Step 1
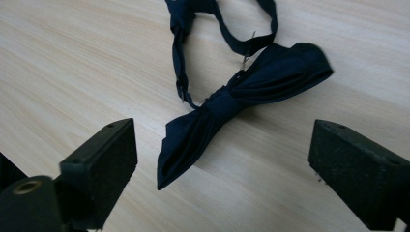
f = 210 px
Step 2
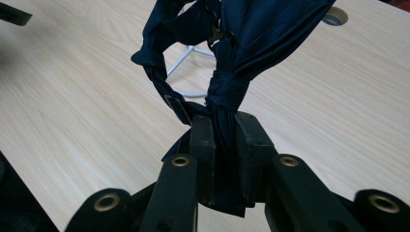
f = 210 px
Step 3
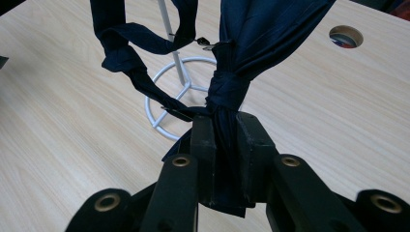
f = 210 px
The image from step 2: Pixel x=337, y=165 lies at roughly 26.3 cm from the camera.
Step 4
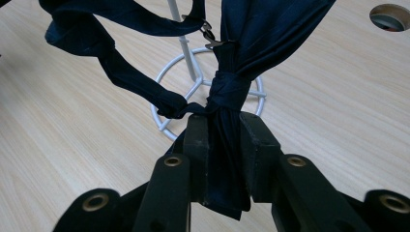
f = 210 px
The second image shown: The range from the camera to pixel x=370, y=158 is 26.5 cm.
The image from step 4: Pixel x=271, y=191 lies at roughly 7.6 cm from the camera.
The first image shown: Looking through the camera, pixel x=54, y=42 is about 21.5 cm away.
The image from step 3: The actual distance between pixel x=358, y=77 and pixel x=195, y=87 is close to 23.0 cm.
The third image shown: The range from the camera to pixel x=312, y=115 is 27.6 cm.
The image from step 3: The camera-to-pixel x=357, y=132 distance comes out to 26.2 cm.
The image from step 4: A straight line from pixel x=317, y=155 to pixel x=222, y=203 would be 16.4 cm long.
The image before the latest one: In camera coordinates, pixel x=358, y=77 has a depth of 29.5 cm.
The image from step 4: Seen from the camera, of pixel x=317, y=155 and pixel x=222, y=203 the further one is pixel x=317, y=155.
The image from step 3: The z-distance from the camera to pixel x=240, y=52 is 9.4 cm.
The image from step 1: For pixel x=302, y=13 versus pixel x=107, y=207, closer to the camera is pixel x=107, y=207.
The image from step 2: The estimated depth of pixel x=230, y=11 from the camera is 9.4 cm.
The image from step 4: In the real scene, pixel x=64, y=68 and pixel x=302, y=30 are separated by 33.1 cm, point to point.
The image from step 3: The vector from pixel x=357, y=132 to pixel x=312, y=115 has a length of 5.6 cm.
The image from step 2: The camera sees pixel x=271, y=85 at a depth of 31.6 cm.
